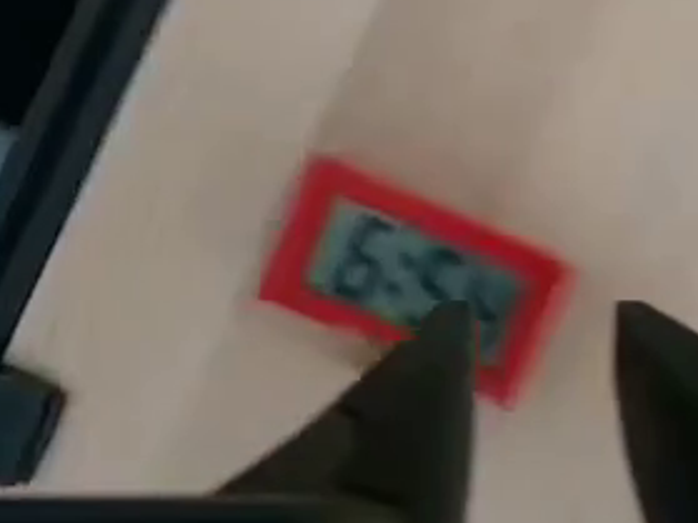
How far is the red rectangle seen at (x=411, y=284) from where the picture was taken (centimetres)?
17.1 cm
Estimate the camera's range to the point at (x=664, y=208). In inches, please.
6.7 in
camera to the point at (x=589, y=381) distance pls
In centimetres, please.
17.8 cm
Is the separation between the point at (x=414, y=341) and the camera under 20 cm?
Yep
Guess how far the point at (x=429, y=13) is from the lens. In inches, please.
6.9 in
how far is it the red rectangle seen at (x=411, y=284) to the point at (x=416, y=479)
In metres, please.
0.110 m
